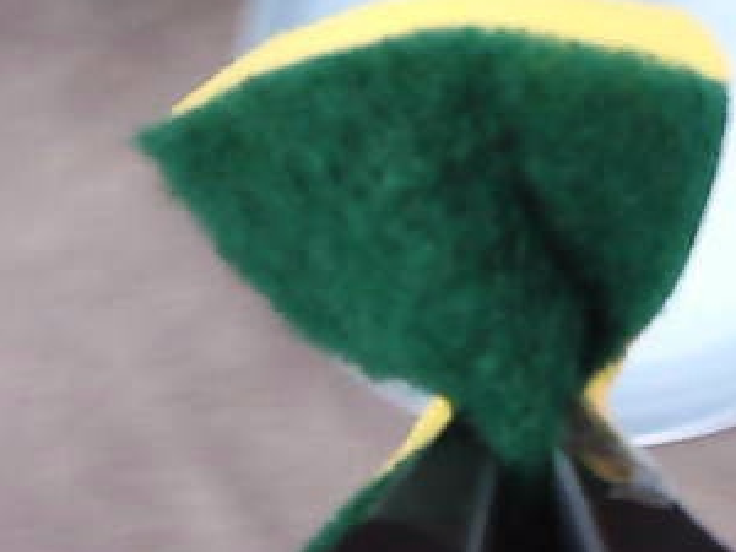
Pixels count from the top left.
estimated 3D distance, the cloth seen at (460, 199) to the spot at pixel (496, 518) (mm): 31
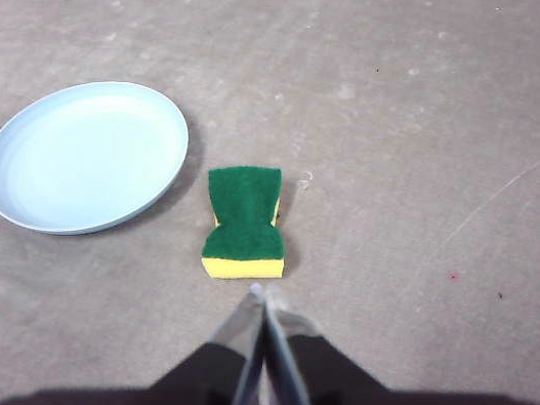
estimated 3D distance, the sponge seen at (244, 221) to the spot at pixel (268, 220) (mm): 23
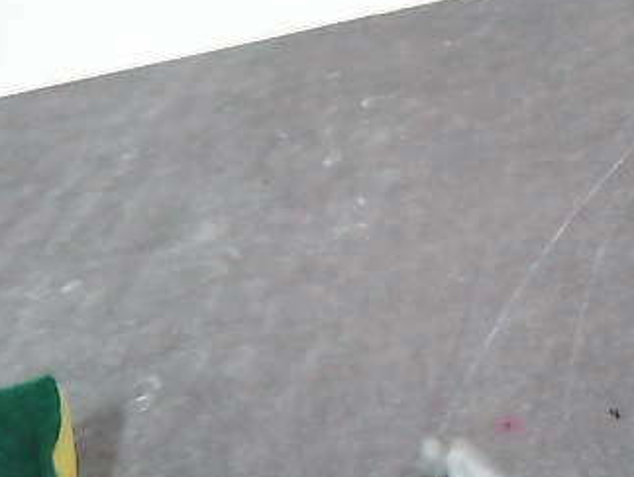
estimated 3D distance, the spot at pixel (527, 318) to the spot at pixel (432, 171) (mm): 156
